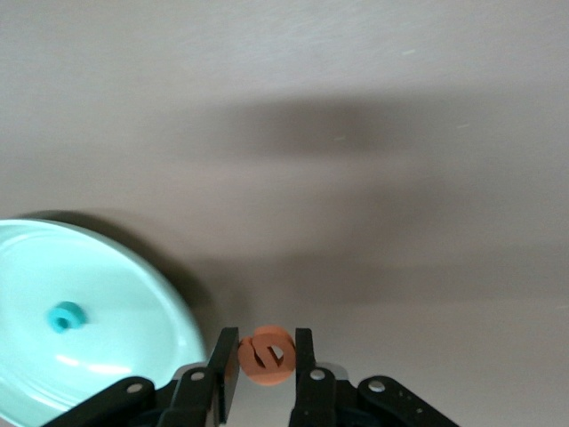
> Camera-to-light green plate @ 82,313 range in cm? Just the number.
24.3
